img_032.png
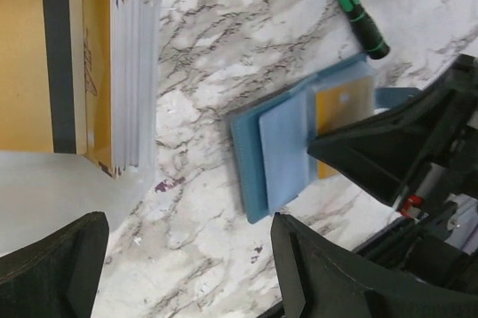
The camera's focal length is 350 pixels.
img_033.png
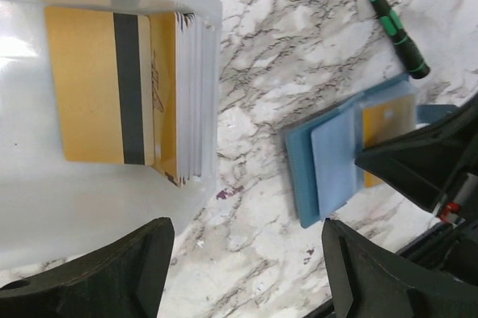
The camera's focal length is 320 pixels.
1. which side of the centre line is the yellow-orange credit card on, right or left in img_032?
left
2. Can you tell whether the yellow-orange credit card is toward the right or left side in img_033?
left
